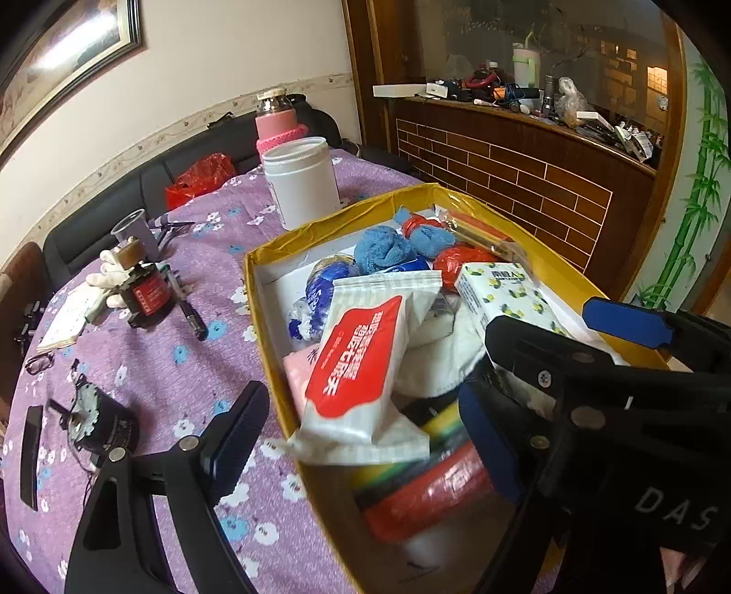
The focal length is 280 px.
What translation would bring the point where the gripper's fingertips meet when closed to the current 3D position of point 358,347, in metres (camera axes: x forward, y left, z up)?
(0.008, 0.003, 0.015)

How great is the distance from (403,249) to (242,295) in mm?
170

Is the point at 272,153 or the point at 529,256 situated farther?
the point at 272,153

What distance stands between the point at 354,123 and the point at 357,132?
71 millimetres

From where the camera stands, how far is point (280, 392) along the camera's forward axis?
0.16 m

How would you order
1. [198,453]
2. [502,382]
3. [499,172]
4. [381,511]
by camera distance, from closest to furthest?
[198,453]
[381,511]
[502,382]
[499,172]

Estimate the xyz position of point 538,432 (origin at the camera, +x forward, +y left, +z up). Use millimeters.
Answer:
(62, -49, -35)

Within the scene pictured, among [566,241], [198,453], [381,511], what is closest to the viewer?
[198,453]

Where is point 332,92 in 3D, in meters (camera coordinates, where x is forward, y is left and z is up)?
(1.357, 0.199, 1.326)

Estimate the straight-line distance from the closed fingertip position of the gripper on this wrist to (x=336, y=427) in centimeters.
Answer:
3.0

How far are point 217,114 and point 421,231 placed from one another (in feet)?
5.24

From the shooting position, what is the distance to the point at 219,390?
0.20m

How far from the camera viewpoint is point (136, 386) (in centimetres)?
20.1

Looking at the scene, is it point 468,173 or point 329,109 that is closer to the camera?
point 468,173

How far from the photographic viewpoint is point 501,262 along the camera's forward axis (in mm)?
200

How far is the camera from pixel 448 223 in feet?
0.80

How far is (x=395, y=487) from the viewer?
0.385ft

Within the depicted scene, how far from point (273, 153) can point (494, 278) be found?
30.2 centimetres

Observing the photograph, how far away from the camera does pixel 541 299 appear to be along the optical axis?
164 millimetres

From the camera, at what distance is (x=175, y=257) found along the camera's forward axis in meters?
0.36

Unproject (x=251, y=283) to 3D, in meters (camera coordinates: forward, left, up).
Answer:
(0.235, 0.100, 0.022)

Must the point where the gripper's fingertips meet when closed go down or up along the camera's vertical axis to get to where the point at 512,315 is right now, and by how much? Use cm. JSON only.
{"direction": "up", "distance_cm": 3.0}

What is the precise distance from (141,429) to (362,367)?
0.22 meters

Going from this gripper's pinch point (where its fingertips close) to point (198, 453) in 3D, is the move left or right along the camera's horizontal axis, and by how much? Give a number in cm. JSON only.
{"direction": "left", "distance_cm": 4.9}

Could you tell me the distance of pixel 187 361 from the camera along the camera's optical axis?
22.0 cm

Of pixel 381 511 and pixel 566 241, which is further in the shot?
pixel 566 241

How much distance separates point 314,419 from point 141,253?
276 mm
